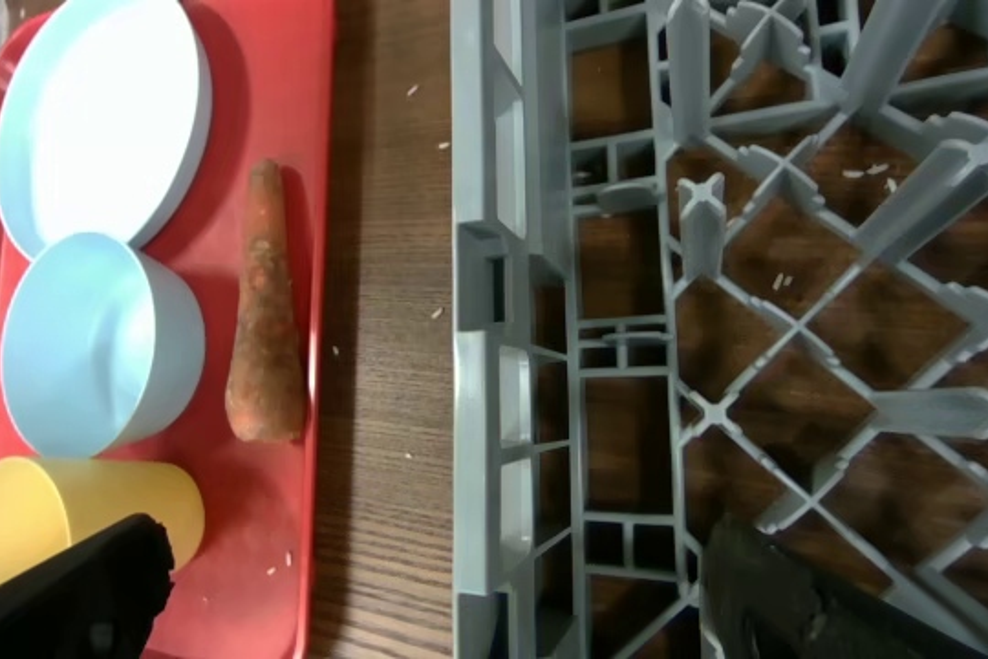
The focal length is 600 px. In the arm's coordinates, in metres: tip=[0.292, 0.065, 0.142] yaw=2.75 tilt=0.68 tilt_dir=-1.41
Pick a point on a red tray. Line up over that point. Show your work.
Red tray: at (238, 610)
Going straight down, the gripper lands at: (578, 471)
Offset right in the image ≈ -0.171 m
Offset up in the image ≈ -0.077 m
Image right, in the arm's axes = (cos(yaw), sin(yaw)) = (cos(2.75), sin(2.75)) = (-0.924, 0.382)
Image up, in the arm's axes = (-sin(yaw), cos(yaw)) = (-0.382, -0.924)
Move = offset right · image right + offset up · image up = -0.171 · (-0.924, 0.382) + (-0.077) · (-0.382, -0.924) = (0.187, 0.006) m
New position = tip + move = (0.292, 0.065) + (0.187, 0.006) = (0.479, 0.071) m
Distance to move = √(0.187² + 0.006²) = 0.187 m
Lined up already (within 0.02 m)? 0.187 ≥ 0.02, so no
